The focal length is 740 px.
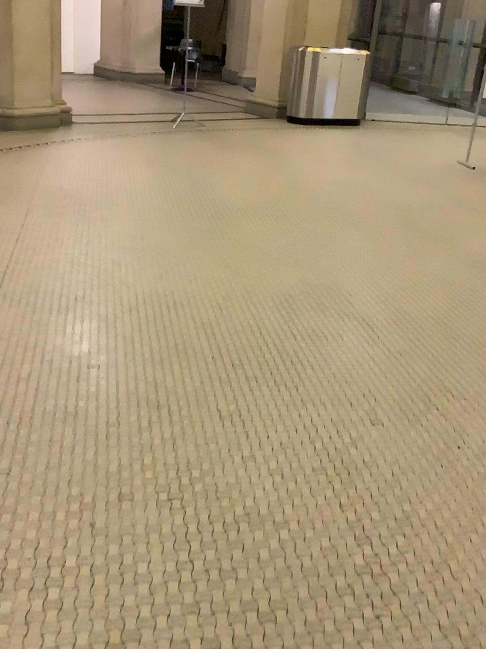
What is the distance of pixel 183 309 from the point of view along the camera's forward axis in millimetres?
3815

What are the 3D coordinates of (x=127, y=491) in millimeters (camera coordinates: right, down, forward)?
(-371, 534, 2385)

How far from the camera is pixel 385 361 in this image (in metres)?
3.45

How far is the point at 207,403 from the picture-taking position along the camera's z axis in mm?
2958

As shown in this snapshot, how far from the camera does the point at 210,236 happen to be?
4952 mm

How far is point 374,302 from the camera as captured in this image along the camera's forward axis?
13.6 feet

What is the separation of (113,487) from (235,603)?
1.99 ft

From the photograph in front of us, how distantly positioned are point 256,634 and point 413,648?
0.40 metres

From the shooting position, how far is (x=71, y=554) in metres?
2.09

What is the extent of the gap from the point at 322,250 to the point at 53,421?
8.63 ft

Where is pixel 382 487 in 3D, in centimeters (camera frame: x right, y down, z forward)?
(47, 55, 254)

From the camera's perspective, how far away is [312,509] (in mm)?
2396

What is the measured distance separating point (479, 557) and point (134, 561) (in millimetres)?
1025

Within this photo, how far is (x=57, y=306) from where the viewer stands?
3.70 metres

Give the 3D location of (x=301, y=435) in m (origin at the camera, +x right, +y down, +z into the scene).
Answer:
(0.22, 0.42, 2.80)

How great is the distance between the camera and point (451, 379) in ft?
11.0

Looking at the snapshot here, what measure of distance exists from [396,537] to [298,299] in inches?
77.0
